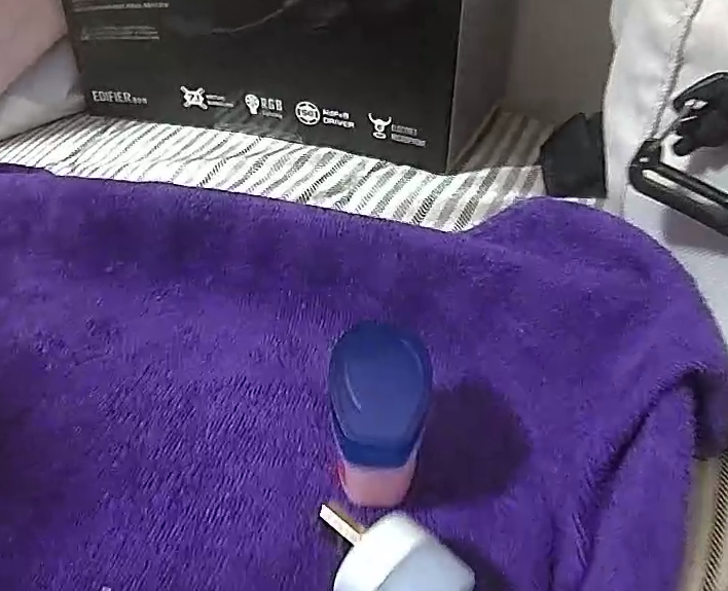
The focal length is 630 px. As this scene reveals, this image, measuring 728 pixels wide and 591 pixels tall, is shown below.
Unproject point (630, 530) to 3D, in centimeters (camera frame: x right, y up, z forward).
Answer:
(5.6, -4.6, 11.6)

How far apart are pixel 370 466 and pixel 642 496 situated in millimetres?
59

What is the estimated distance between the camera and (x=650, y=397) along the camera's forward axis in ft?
0.437

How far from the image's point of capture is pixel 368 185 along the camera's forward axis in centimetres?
26.8

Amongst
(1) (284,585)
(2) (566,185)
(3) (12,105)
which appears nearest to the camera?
(1) (284,585)

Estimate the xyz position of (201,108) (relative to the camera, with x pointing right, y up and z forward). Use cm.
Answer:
(-8.0, 9.7, 30.3)

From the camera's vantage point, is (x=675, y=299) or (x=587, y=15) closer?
(x=675, y=299)

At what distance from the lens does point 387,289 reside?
0.177 m

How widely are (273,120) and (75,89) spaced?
0.135 metres

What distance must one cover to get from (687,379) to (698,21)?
91mm

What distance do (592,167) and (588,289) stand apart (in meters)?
0.122

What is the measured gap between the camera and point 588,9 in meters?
0.272

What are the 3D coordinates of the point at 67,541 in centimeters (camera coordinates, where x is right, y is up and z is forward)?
(-7.7, -5.8, 13.9)

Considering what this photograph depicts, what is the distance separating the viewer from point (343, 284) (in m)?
0.181

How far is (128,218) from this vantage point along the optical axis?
7.90 inches

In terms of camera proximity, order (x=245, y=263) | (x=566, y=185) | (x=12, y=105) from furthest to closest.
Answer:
(x=12, y=105) > (x=566, y=185) > (x=245, y=263)

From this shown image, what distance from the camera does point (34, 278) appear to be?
0.702 feet

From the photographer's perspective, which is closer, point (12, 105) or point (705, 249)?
point (705, 249)

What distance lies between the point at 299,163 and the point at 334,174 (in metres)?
0.018

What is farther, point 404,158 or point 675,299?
point 404,158

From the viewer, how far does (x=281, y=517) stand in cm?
14.5

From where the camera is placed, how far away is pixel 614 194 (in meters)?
0.178

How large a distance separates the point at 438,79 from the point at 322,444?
0.518 feet
